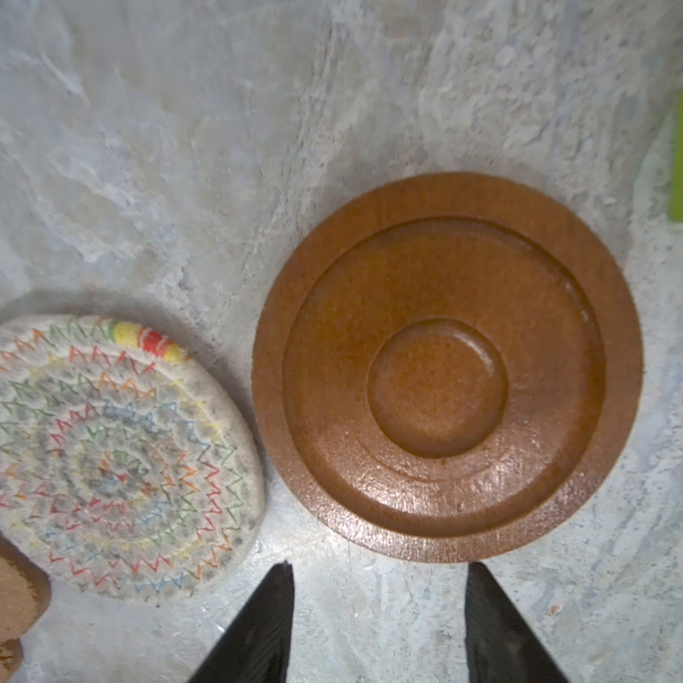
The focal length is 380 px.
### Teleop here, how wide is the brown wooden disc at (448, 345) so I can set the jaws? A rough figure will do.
About 111 millimeters

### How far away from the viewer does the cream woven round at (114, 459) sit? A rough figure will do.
About 135 millimeters

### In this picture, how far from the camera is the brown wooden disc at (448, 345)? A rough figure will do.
About 114 millimeters

